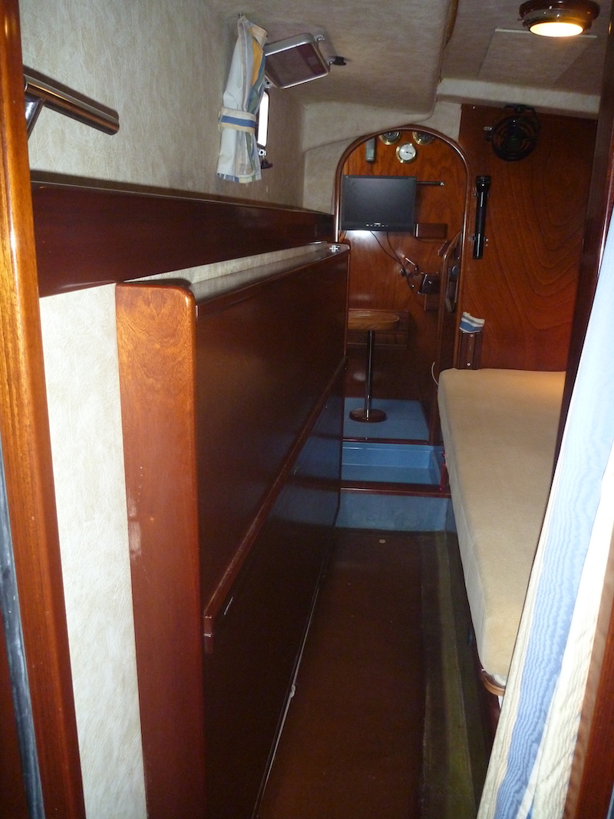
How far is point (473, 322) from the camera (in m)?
2.68
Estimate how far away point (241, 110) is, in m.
1.52
